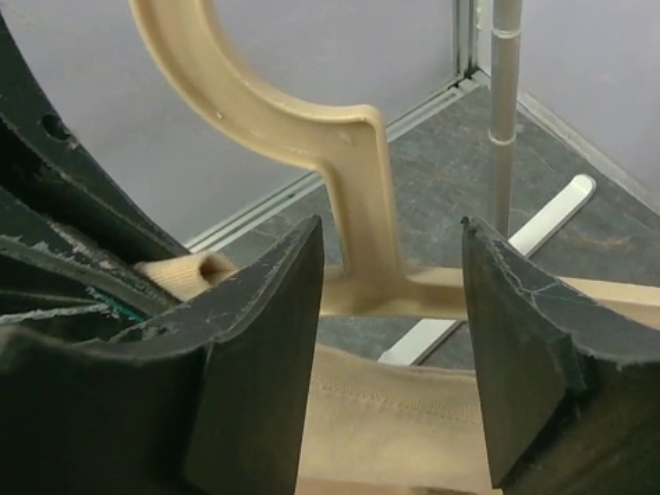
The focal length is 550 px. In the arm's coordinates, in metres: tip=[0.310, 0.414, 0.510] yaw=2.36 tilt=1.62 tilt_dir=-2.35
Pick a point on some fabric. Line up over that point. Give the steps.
Fabric: at (393, 434)
Spot straight below the gripper: (391, 232)
Error right in the picture ≈ -0.007 m
Error up in the picture ≈ -0.028 m
Picture right, in the arm's axes = (cos(yaw), sin(yaw)) = (cos(2.36), sin(2.36)) = (-0.710, 0.704)
Picture up, in the arm's axes = (-sin(yaw), cos(yaw)) = (-0.704, -0.710)
Move = error right × picture right + error up × picture up = -0.007 × (-0.710, 0.704) + (-0.028) × (-0.704, -0.710) = (0.025, 0.015) m
New position = tip + move = (0.310, 0.414) + (0.025, 0.015) = (0.335, 0.429) m
Length of the move = √(0.025² + 0.015²) = 0.029 m
Already lined up (within 0.02 m)? 0.029 ≥ 0.02, so no
